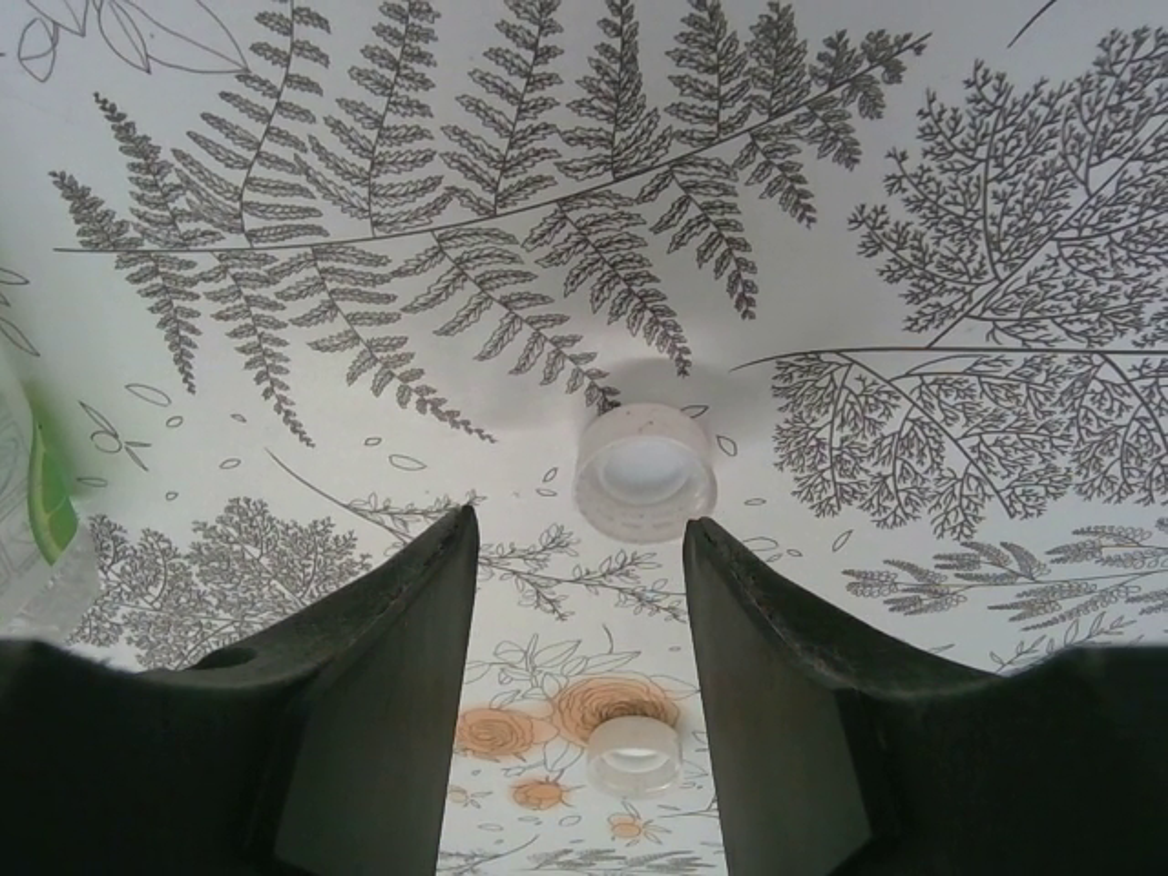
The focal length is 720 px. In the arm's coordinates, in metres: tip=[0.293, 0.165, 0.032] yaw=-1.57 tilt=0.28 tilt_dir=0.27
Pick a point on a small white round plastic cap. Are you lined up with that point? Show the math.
Small white round plastic cap: at (646, 482)
Where the gripper would land: (583, 497)
Gap right in the image ≈ 0.014 m
Gap up in the image ≈ 0.003 m
Image right, in the arm's axes = (cos(yaw), sin(yaw)) = (cos(-1.57), sin(-1.57)) = (0.001, -1.000)
Image up, in the arm's axes = (-sin(yaw), cos(yaw)) = (1.000, 0.001)
Move = gap right × image right + gap up × image up = 0.014 × (0.001, -1.000) + 0.003 × (1.000, 0.001) = (0.003, -0.014) m
New position = tip + move = (0.293, 0.165) + (0.003, -0.014) = (0.296, 0.151) m
Distance to move = √(0.003² + (-0.014)²) = 0.014 m
Lined up (within 0.02 m)? 0.014 < 0.02, so yes
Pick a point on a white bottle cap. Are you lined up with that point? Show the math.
White bottle cap: at (634, 752)
Where the gripper would land: (583, 497)
Gap right in the image ≈ 0.016 m
Gap up in the image ≈ -0.106 m
Image right, in the arm's axes = (cos(yaw), sin(yaw)) = (cos(-1.57), sin(-1.57)) = (0.001, -1.000)
Image up, in the arm's axes = (-sin(yaw), cos(yaw)) = (1.000, 0.001)
Move = gap right × image right + gap up × image up = 0.016 × (0.001, -1.000) + (-0.106) × (1.000, 0.001) = (-0.106, -0.016) m
New position = tip + move = (0.293, 0.165) + (-0.106, -0.016) = (0.187, 0.149) m
Distance to move = √((-0.106)² + (-0.016)²) = 0.107 m
Lined up (within 0.02 m)? 0.107 ≥ 0.02, so no
